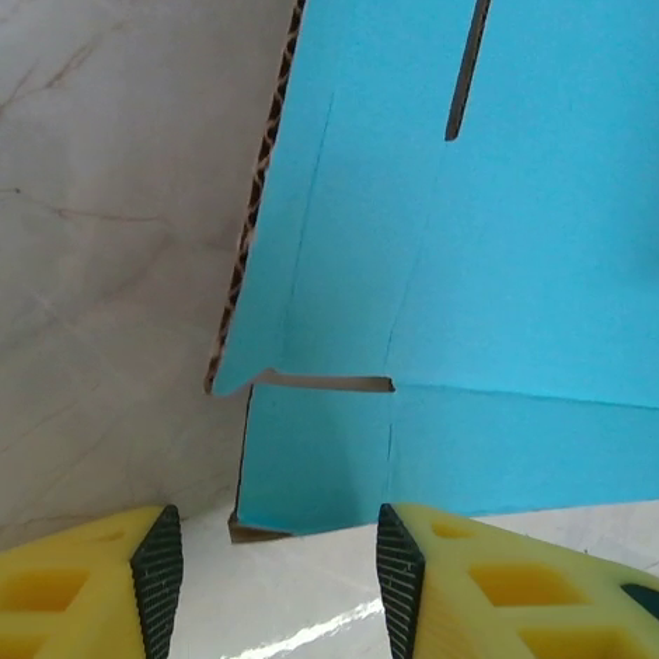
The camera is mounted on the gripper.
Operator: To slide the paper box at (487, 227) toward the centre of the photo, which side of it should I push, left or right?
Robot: right
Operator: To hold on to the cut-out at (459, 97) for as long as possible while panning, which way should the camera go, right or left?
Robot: right
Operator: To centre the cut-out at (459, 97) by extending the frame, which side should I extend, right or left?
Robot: right
